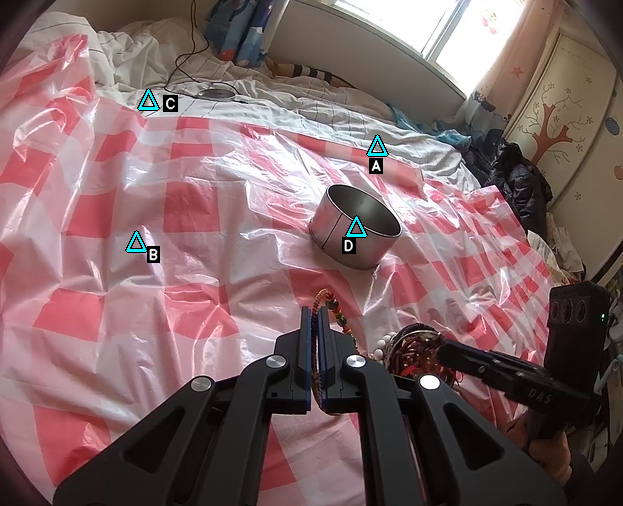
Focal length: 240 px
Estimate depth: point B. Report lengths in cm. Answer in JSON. {"answer_cm": 16.8}
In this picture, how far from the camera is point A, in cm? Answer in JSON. {"answer_cm": 62.1}
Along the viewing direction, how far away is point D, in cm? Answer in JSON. {"answer_cm": 22.9}
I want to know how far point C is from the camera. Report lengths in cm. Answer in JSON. {"answer_cm": 35.4}
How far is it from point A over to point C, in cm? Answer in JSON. {"answer_cm": 60.9}
